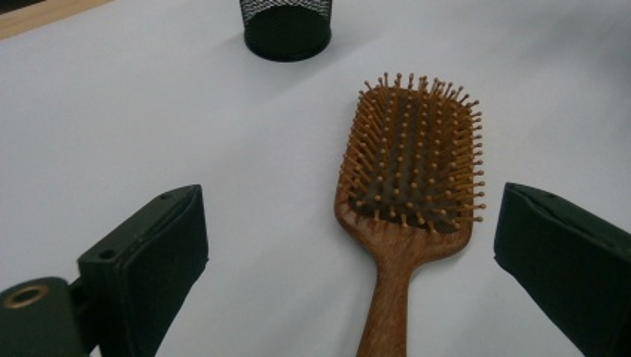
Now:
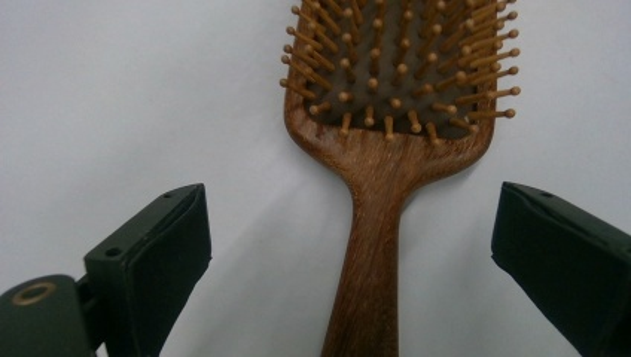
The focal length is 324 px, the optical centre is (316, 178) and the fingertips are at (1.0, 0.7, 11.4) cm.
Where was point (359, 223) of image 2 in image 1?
[381, 282]
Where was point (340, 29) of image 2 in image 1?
[375, 158]
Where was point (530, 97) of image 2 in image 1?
[492, 211]
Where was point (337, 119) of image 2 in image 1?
[370, 212]
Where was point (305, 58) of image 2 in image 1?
[352, 173]
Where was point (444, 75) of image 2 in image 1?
[439, 192]
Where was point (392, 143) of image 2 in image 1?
[405, 231]
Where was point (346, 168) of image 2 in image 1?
[373, 245]
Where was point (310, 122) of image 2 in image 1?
[352, 212]
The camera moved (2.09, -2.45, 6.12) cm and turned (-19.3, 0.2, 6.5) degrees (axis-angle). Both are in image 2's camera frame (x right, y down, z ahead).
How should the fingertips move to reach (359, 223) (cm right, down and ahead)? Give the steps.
In image 1: (381, 282)
Lens distortion: small
Without the rotation = (381, 282) rotated by (19.3, -0.2, -6.5) degrees = (382, 162)
Disparity in y = 162 - 223 = -61 px
Pixels from centre = 162 - 178 = -16 px
Depth = (focal length * move down - pixels from centre * move ahead) / disparity = (324 * (-2.45) - (-16) * 6.12) / (-61) = (-793.8 - (-97.92)) / (-61) = -695.88 / (-61) = 11.4 cm
Right of the camera = (x - centre x) * depth / focal length = (359 - 316) * 11.4 / 324 = 1.5 cm
Down from the camera = (y - centre y) * depth / focal length = (223 - 178) * 11.4 / 324 = 1.6 cm
From the fingertips = (right, down, depth) - fingertips = (1.5, 1.6, 11.4) - (1.0, 0.7, 11.4) = (0.5, 0.9, 0.0) cm
Between the fingers? yes
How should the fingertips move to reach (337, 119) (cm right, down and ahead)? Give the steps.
In image 1: (370, 212)
Lens distortion: small
Without the rotation = (370, 212) rotated by (19.3, -0.2, -6.5) degrees = (367, 95)
Disparity in x = 367 - 337 = 30 px
Pixels from centre = 367 - 316 = 51 px
Depth = (focal length * move right - pixels from centre * move ahead) / disparity = (324 * 2.09 - 51 * 6.12) / 30 = (677.16 - 312.12) / 30 = 365.04 / 30 = 12.2 cm
Right of the camera = (x - centre x) * depth / focal length = (337 - 316) * 12.2 / 324 = 0.8 cm
Down from the camera = (y - centre y) * depth / focal length = (119 - 178) * 12.2 / 324 = -2.2 cm
From the fingertips = (right, down, depth) - fingertips = (0.8, -2.2, 12.2) - (1.0, 0.7, 11.4) = (-0.2, -2.9, 0.8) cm
Between the fingers? no
